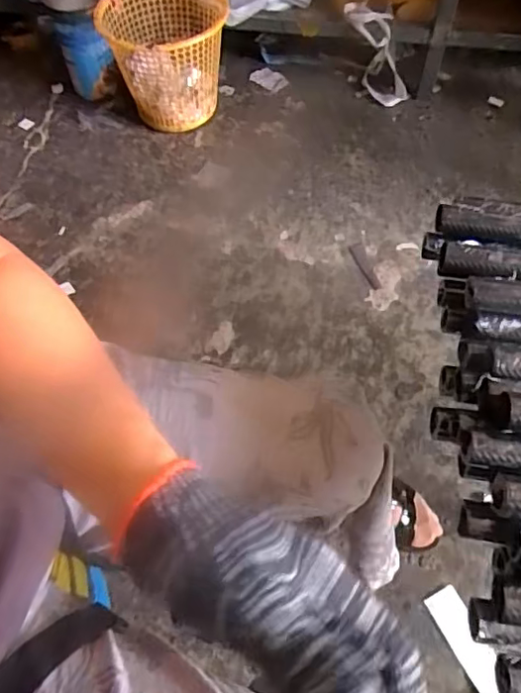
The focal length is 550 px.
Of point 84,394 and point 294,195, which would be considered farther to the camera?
point 294,195

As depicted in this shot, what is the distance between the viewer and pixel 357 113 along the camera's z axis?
1291mm

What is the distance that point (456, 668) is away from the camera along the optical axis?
2.566 feet

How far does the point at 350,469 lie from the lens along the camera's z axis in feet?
1.398

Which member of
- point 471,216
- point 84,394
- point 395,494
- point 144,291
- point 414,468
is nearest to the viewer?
point 84,394

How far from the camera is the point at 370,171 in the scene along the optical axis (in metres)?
1.213

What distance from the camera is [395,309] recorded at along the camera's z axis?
1.045m

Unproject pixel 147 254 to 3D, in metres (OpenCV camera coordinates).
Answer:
(-0.229, -0.186, 1.092)

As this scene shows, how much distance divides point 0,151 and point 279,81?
0.711 m

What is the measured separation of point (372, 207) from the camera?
3.841 ft

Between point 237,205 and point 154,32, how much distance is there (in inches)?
19.61

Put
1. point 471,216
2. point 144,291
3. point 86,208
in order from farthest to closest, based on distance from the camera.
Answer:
1. point 86,208
2. point 144,291
3. point 471,216

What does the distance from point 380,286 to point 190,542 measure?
88.6cm

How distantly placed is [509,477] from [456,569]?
583 millimetres

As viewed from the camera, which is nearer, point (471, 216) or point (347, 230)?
point (471, 216)

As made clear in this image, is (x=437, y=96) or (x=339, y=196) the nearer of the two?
(x=339, y=196)

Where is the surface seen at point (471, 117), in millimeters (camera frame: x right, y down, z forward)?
(523, -568, 1318)

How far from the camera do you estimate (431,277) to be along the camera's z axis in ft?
3.589

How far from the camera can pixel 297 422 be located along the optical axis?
1.402 feet

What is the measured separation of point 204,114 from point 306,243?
17.47 inches

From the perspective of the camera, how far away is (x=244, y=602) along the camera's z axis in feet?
0.732

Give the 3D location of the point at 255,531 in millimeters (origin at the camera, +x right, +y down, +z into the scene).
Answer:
(-3, 77, 246)

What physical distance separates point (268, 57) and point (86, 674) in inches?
56.00
